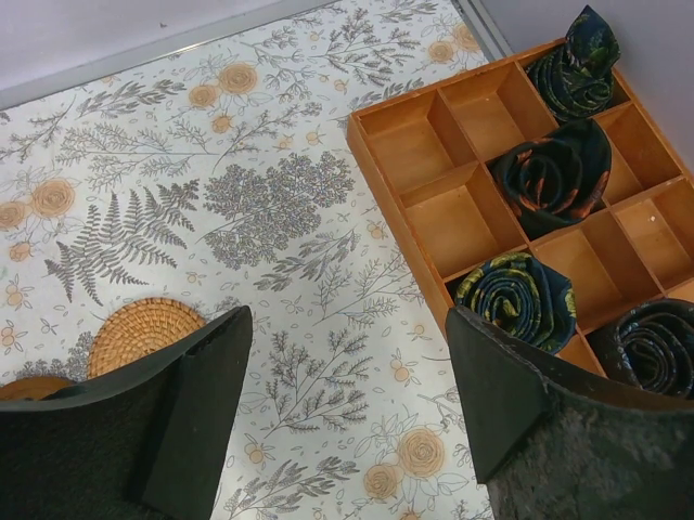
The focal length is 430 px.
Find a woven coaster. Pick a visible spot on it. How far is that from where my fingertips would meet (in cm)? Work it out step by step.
Where the fingertips would meet: at (348, 318), depth ≈ 14.9 cm
Woven coaster: at (150, 324), depth ≈ 36.6 cm
Ahead = object depth - fingertip depth = 36.6 - 14.9 = 21.7 cm
Right of the fingertips ≈ -17.3 cm
Down from the fingertips ≈ 3.3 cm
Total distance = sqrt(ahead^2 + right^2 + down^2) = sqrt(21.7^2 + (-17.3)^2 + 3.3^2) = 27.9 cm
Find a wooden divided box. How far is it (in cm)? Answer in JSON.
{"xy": [425, 145], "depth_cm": 42.5}
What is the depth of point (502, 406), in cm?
9.8
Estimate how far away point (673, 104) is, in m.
0.37
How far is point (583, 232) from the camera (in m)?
0.41
